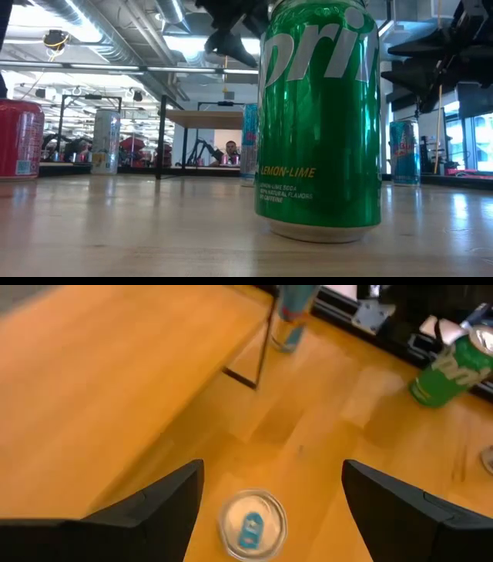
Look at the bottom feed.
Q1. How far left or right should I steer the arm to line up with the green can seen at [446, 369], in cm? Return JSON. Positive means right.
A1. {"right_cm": 27.5}

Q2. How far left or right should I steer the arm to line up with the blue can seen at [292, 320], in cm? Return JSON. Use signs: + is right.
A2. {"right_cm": 5.6}

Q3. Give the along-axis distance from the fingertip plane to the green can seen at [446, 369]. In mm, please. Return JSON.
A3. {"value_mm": 266}

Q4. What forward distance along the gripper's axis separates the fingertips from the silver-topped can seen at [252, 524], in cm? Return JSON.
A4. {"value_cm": 5.2}

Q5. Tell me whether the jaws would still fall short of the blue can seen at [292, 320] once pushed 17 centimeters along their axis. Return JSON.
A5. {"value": true}

